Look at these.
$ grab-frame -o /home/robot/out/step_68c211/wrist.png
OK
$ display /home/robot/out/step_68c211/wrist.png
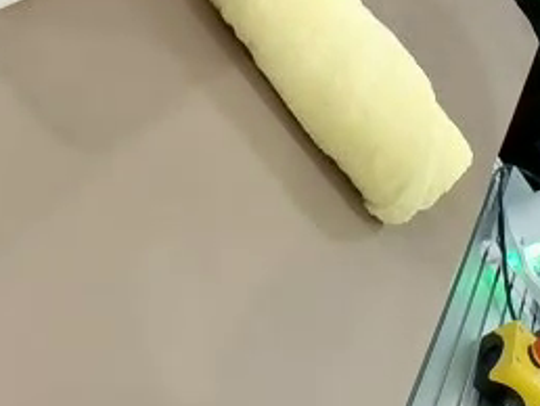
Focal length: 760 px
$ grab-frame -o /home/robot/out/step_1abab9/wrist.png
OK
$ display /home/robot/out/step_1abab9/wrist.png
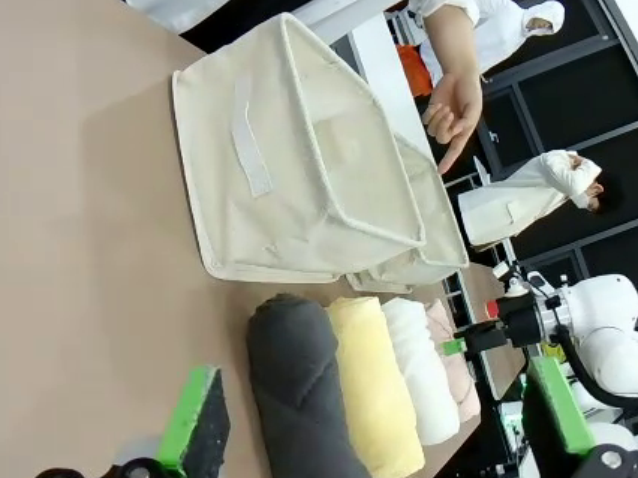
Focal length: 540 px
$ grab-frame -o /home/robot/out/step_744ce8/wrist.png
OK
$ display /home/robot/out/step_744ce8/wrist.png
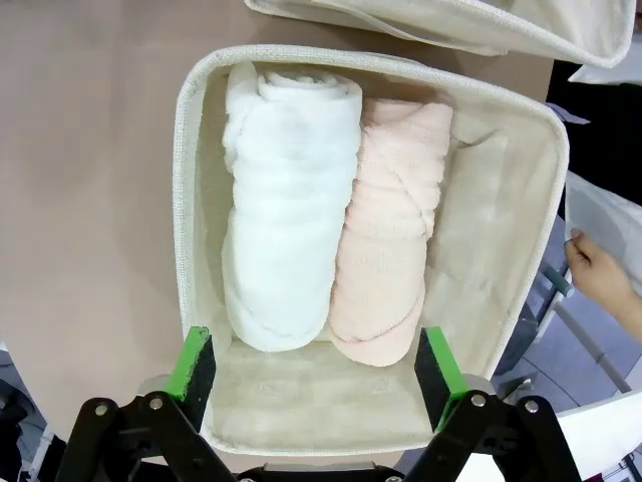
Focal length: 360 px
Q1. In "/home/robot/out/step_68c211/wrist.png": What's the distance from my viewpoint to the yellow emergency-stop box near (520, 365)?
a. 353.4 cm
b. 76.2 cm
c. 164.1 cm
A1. b

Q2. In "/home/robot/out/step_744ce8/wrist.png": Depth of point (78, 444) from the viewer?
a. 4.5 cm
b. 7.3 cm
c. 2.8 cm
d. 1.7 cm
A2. b

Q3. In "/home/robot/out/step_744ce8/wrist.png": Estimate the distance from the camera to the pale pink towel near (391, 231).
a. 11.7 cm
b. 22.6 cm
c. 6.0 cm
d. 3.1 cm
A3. b

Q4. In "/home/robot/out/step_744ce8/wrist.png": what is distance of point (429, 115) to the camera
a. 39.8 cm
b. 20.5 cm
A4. b

